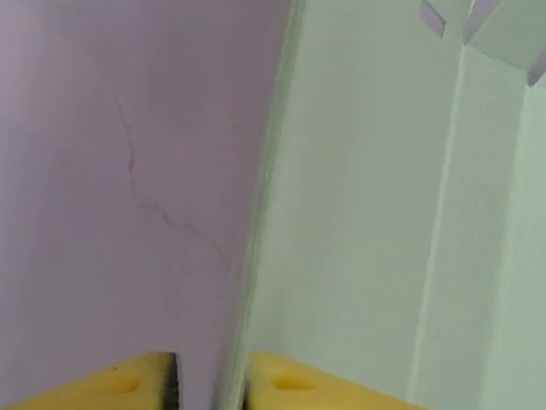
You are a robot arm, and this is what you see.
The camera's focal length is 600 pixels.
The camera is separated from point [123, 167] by 34 centimetres.
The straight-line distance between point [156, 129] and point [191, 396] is 14 centimetres.
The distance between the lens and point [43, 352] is 32 centimetres.
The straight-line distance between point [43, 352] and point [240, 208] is 14 centimetres.
